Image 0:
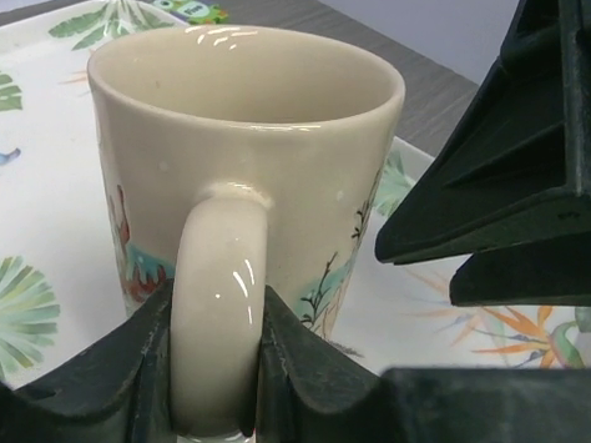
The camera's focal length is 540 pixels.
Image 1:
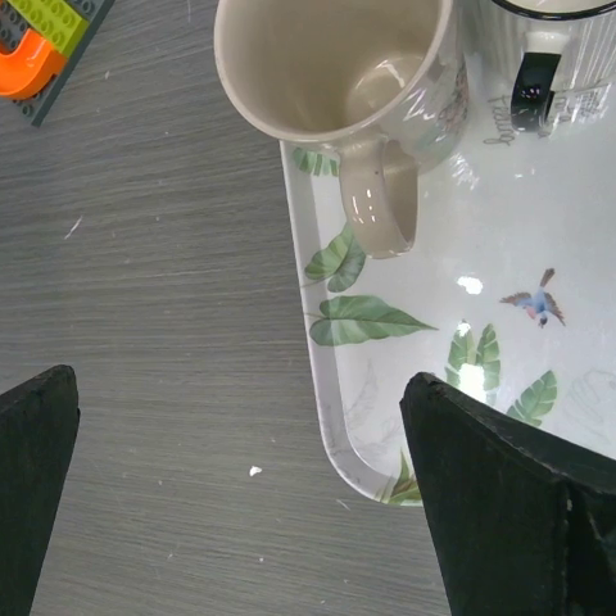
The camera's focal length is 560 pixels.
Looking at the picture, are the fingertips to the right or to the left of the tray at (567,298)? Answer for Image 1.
left
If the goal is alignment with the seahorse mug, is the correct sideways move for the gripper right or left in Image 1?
right
